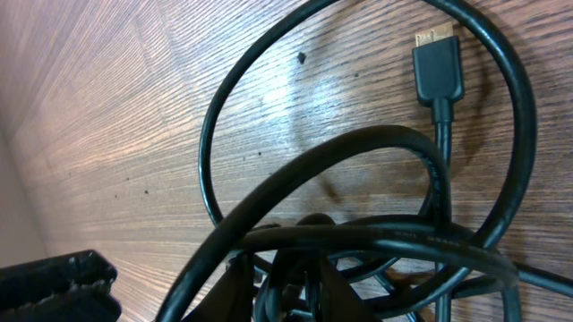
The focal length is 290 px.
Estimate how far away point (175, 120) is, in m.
0.22
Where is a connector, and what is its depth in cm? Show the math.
Position in the image: (436, 50)
Edges: (433, 27), (443, 121)
Size in the image = sqrt((443 - 433)^2 + (121 - 27)^2) = 95 px
Physical size ≈ 3.5 cm
Distance = focal length * physical size / size in the image = 290 * 3.5 / 95 = 10.7 cm
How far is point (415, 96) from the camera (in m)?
0.12
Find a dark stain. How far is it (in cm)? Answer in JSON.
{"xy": [301, 57], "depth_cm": 14.1}
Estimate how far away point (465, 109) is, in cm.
10.6
